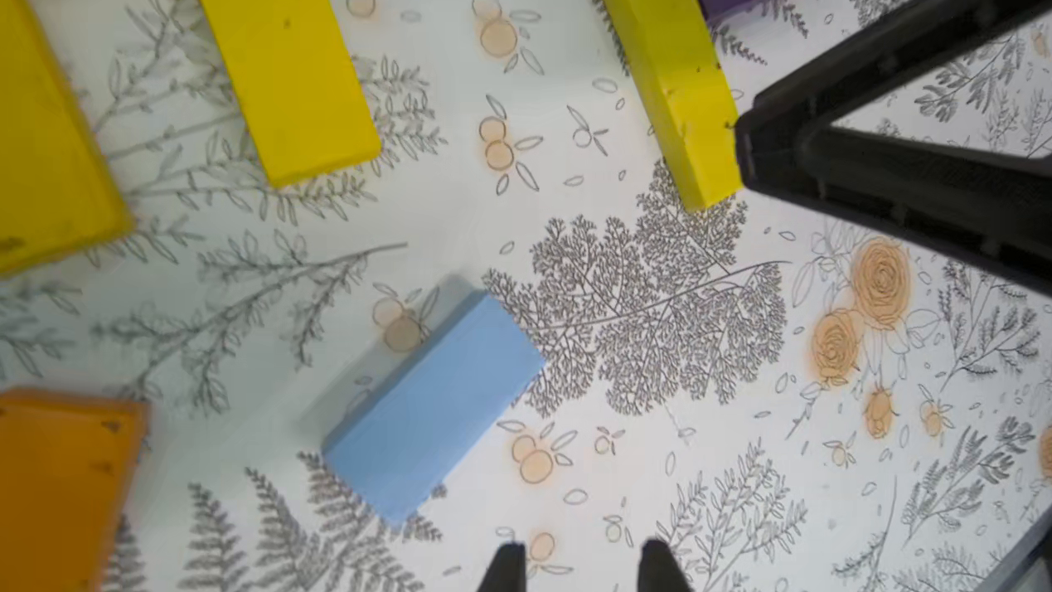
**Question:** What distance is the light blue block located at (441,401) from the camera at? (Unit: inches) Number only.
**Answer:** 6.2

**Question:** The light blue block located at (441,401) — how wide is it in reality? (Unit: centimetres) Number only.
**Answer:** 2.9

